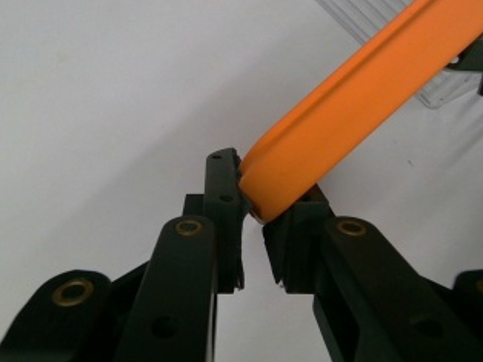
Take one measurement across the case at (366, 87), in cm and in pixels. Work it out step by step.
Real size: about 1.8 cm
Edge pixels: (345, 63), (391, 114)
Size in the image = sqrt((391 - 345)^2 + (114 - 63)^2) = 69 px
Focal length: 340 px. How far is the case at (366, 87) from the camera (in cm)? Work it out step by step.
Depth = focal length * real size / size in the image = 340 * 1.8 / 69 = 8.9 cm
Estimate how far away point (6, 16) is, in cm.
26.4
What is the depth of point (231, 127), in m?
0.252
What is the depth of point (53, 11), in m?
0.265
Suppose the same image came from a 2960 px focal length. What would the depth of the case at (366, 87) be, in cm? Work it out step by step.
Depth = focal length * real size / size in the image = 2960 * 1.8 / 69 = 77.2 cm
